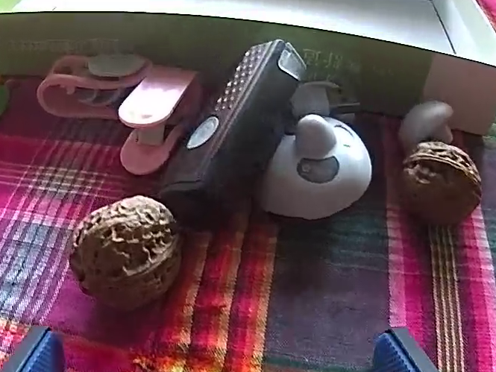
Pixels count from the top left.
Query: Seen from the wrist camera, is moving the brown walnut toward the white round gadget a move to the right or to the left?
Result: Right
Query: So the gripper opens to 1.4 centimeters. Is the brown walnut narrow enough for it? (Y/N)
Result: N
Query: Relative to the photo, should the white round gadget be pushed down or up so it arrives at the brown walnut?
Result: Down
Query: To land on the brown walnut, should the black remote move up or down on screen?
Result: Down
